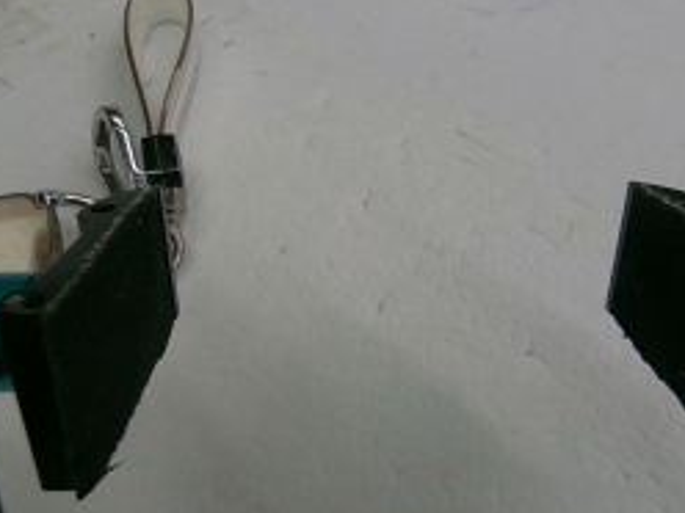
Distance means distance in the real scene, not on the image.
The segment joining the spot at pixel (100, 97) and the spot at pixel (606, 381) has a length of 16 cm.
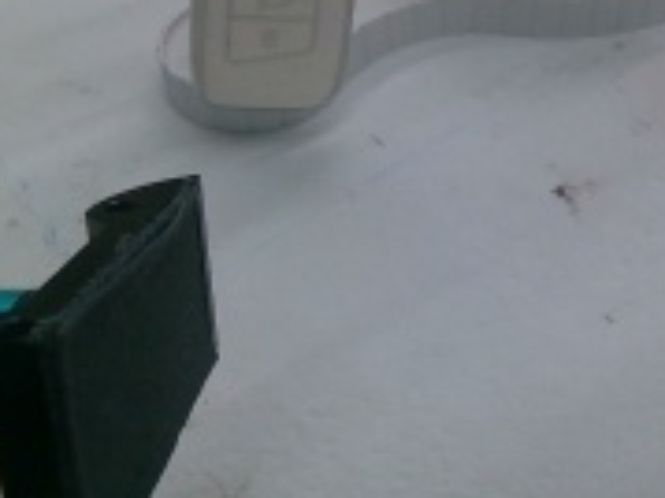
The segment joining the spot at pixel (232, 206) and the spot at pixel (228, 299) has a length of 3 cm.
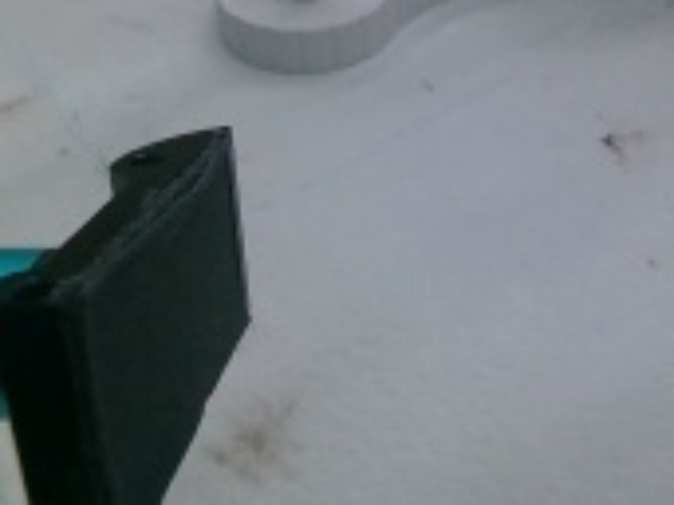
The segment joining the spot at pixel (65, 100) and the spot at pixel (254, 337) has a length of 11 cm.
